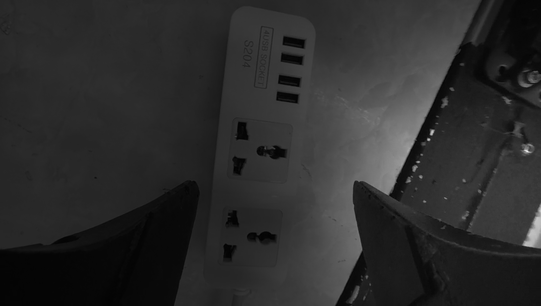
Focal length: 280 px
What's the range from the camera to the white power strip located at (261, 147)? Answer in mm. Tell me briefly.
I'd estimate 154mm.
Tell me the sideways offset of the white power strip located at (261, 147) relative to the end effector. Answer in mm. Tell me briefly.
Something like 7mm left.
